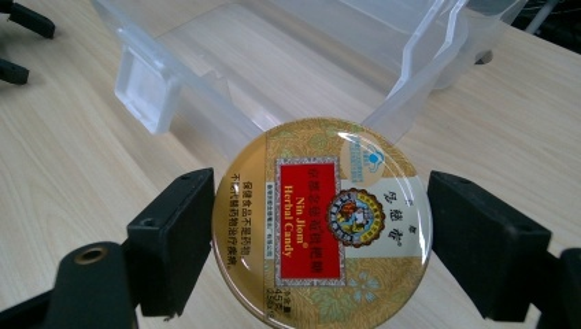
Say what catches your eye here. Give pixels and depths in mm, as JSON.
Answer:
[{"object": "round gold tin", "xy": [322, 220], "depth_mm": 85}]

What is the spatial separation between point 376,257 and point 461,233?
0.93 inches

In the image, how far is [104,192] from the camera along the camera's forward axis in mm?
259

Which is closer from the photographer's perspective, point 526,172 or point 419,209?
point 419,209

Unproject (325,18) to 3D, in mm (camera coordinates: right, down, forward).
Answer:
(46, -186, 375)

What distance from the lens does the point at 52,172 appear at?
0.270m

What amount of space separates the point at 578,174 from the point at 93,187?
436 mm

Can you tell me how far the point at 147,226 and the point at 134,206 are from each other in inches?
8.48

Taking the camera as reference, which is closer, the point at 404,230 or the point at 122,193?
the point at 404,230

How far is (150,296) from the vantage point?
68 mm

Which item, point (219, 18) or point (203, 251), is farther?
point (219, 18)

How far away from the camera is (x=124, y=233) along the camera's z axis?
0.240 metres

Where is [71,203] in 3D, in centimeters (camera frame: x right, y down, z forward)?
(-18.7, 3.3, 25.4)

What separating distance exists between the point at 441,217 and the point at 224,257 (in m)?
0.065

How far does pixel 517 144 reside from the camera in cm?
28.6

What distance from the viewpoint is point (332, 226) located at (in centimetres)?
8.5

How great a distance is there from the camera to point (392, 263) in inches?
3.20

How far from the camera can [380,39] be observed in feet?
1.126
